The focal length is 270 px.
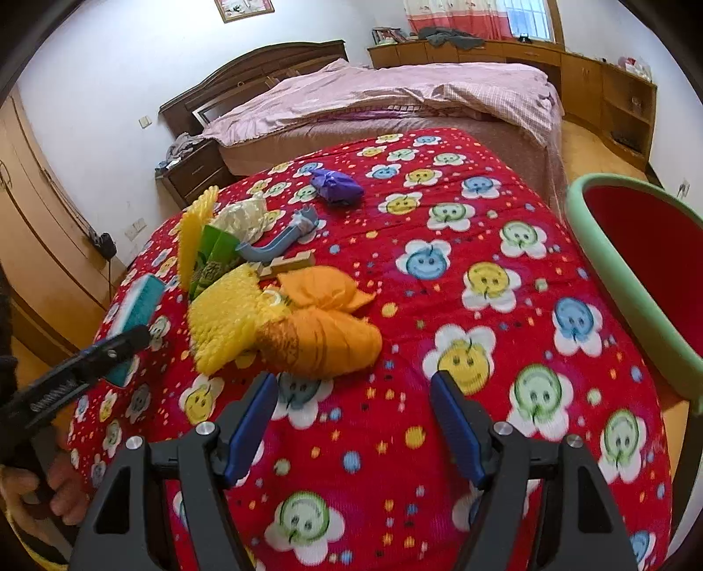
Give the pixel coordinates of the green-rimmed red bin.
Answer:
[636,280]

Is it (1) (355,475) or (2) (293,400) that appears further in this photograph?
(2) (293,400)

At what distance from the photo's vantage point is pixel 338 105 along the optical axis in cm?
85.9

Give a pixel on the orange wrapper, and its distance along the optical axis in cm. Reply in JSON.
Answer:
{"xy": [324, 329], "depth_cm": 12.7}

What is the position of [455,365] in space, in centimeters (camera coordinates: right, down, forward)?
(5.1, 3.0, 12.5)

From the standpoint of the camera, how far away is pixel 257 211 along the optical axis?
234mm

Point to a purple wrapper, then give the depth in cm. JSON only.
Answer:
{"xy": [336, 187], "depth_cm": 21.8}

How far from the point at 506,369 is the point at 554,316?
0.149 ft

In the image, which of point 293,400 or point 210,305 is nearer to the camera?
point 293,400

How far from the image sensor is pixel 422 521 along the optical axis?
0.084 m

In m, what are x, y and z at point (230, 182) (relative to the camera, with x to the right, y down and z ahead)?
(-0.874, -0.882, 1.643)

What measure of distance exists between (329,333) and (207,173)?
6.275ft

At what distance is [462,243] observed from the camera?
0.171 m

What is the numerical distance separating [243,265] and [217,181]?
1.848 m

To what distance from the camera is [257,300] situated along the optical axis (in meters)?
0.148

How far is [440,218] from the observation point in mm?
192

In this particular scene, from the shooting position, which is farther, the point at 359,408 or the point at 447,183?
the point at 447,183

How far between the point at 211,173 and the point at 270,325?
1.906 meters

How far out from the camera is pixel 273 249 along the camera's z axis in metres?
0.209

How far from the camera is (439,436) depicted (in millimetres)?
106
